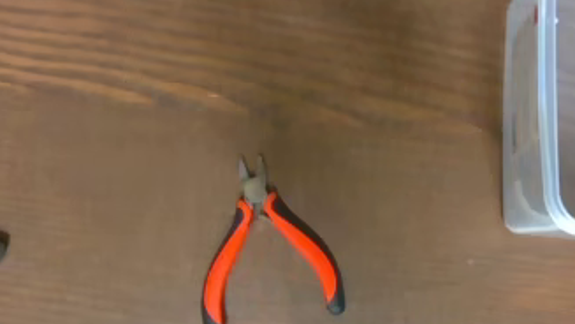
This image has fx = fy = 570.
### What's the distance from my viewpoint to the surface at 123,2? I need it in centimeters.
Depth: 39.2 centimetres.

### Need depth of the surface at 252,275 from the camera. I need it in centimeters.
Looks like 34.9 centimetres.

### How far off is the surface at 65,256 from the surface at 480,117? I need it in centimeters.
27.4 centimetres

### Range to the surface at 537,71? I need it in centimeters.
Depth: 27.3 centimetres.

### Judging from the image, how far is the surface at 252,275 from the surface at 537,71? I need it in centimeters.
Just about 19.9 centimetres.

